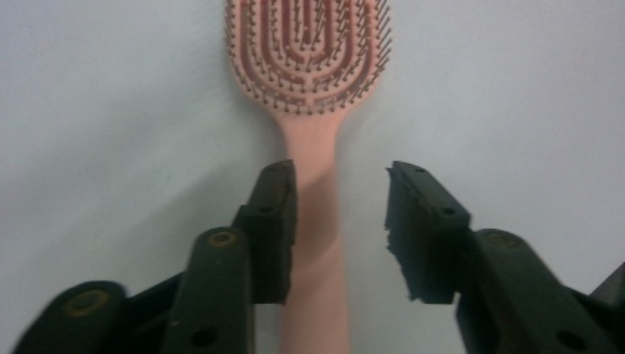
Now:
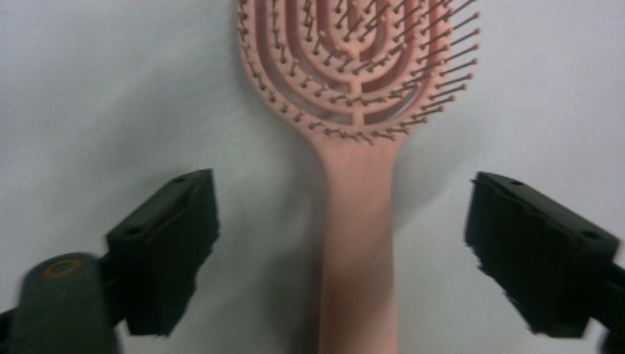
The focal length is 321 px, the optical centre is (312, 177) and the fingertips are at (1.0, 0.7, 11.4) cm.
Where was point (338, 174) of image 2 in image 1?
[293, 140]
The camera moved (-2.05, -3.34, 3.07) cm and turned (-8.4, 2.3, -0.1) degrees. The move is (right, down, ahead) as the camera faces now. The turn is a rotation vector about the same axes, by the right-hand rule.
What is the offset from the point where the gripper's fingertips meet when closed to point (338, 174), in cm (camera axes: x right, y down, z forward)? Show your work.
Match in image 1: (293, 140)
Lens distortion: small
Without the rotation = (293, 140) rotated by (8.4, -2.3, 0.1) degrees = (279, 91)
Shift in y = 91 - 174 = -83 px
Pixels from centre = 91 - 177 = -86 px
Depth = (focal length * move down - pixels from centre * move ahead) / shift = (321 * (-3.34) - (-86) * 3.07) / (-83) = (-1072.14 - (-264.02)) / (-83) = -808.12 / (-83) = 9.7 cm
Right of the camera = (x - centre x) * depth / focal length = (338 - 312) * 9.7 / 321 = 0.8 cm
Down from the camera = (y - centre y) * depth / focal length = (174 - 177) * 9.7 / 321 = -0.1 cm
From the fingertips = (right, down, depth) - fingertips = (0.8, -0.1, 9.7) - (1.0, 0.7, 11.4) = (-0.2, -0.8, -1.7) cm
Would the fingertips close on that exact spot? maybe
